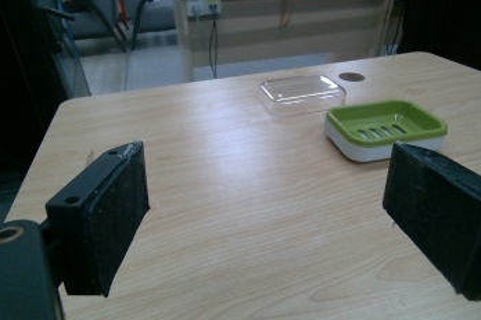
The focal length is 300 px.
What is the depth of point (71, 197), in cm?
6.9
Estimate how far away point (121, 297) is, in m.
0.234
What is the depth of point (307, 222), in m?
0.290
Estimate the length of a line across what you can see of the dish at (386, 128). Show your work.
Real size ~ 13.5 cm
Edges: (328, 137), (444, 123)
Apparent size = sqrt((444 - 328)**2 + (137 - 123)**2) = 117 px
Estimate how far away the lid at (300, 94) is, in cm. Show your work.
Real size ~ 13.9 cm
Edges: (259, 100), (344, 89)
Apparent size = sqrt((344 - 259)**2 + (100 - 89)**2) = 86 px
Depth = focal length * real size / apparent size = 300 * 13.9 / 86 = 48.5 cm
